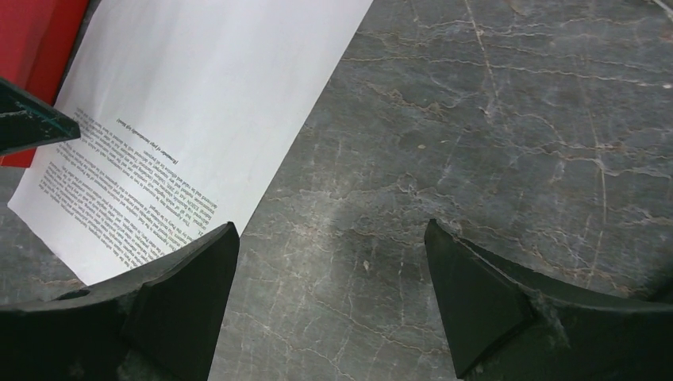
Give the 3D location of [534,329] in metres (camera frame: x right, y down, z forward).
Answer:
(0.040, 0.028, 0.069)

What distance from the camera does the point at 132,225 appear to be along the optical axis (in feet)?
0.831

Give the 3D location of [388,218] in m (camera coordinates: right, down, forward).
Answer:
(0.031, 0.015, 0.196)

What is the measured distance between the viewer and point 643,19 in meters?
0.163

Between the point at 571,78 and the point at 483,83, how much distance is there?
4.1cm

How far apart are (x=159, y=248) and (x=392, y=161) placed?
17.5cm

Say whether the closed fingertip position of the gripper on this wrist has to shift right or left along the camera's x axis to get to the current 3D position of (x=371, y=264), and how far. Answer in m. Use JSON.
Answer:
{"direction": "right", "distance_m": 0.022}

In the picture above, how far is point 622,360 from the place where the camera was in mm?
52

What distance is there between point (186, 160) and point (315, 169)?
98 mm

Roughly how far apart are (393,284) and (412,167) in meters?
0.067

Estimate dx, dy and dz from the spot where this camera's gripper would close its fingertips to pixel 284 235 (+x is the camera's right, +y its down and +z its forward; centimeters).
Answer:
(-3.0, 1.1, 6.6)

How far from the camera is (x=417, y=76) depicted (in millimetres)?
194

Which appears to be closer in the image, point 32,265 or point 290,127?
point 290,127

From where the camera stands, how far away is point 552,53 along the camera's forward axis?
0.174 m

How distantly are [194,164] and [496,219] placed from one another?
7.65 inches

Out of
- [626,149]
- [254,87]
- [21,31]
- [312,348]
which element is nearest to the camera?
[626,149]

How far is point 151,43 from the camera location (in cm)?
25.5

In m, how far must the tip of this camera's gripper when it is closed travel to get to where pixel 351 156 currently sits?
0.067

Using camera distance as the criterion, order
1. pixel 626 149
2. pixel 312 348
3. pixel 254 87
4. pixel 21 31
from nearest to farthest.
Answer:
1. pixel 626 149
2. pixel 312 348
3. pixel 254 87
4. pixel 21 31

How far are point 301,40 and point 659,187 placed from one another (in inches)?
8.08

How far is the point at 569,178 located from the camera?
0.169 metres

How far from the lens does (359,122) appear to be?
20.4 cm

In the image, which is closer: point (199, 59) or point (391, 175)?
point (391, 175)

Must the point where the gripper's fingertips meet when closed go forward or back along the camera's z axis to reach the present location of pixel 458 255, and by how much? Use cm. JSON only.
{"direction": "back", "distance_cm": 3.9}

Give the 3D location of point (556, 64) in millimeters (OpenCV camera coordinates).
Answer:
(113, -65, 173)

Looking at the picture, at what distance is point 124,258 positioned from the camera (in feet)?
0.835

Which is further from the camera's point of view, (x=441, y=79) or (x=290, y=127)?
(x=290, y=127)
